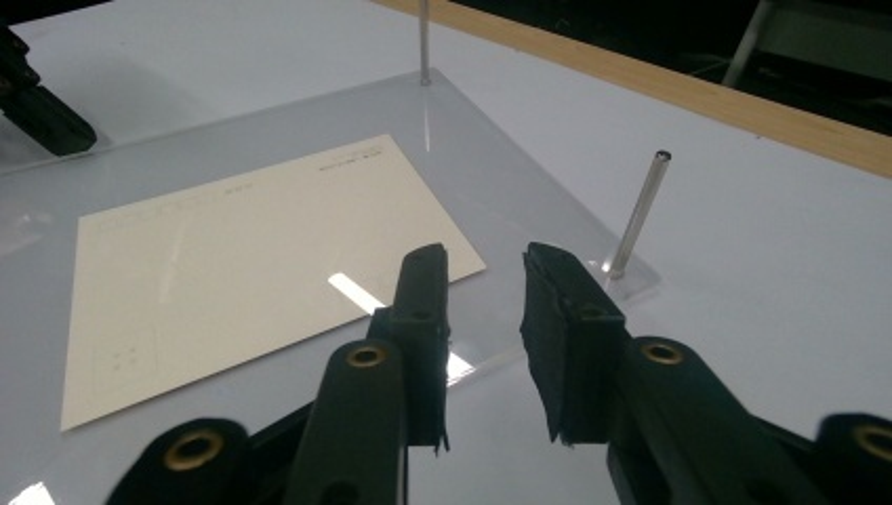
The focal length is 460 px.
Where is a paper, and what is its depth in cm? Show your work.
Pixel: (209, 261)
Endpoints: (72, 324), (428, 189)
Apparent size = √((428 - 72)² + (324 - 189)²) = 381 px
Physical size ≈ 18.2 cm
Distance from the camera = focal length × physical size / apparent size = 460 × 18.2 / 381 = 22.0 cm
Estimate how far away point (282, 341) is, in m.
0.197
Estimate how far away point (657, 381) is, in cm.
6.5
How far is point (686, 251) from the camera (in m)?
0.235
